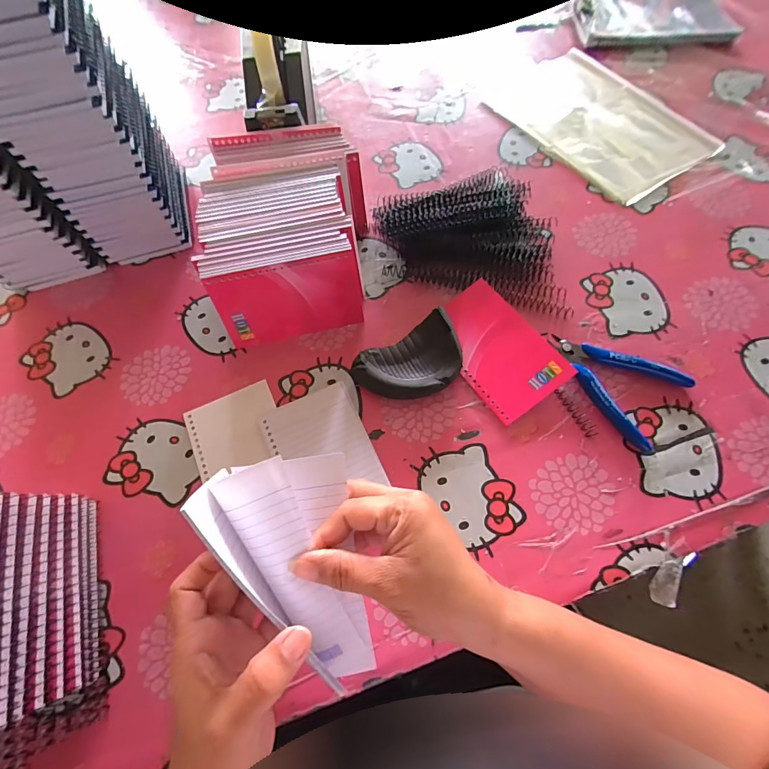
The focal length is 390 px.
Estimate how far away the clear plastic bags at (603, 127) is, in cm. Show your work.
Edges: (507, 70), (674, 177)
Physical size parallel to the image plane ≈ 25.6 cm
Size in the image = √((674 - 507)² + (177 - 70)²) = 198 px
Depth = focal length × physical size / size in the image = 390 × 25.6 / 198 = 50.4 cm
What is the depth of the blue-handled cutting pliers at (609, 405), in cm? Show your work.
Edges: (550, 335), (652, 453)
Physical size parallel to the image plane ≈ 14.1 cm
Size in the image = √((652 - 550)² + (453 - 335)²) = 156 px
Depth = focal length × physical size / size in the image = 390 × 14.1 / 156 = 35.2 cm
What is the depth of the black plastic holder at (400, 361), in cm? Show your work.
Edges: (355, 384), (453, 328)
Physical size parallel to the image plane ≈ 10.2 cm
Size in the image = √((453 - 355)² + (384 - 328)²) = 113 px
Depth = focal length × physical size / size in the image = 390 × 10.2 / 113 = 35.2 cm
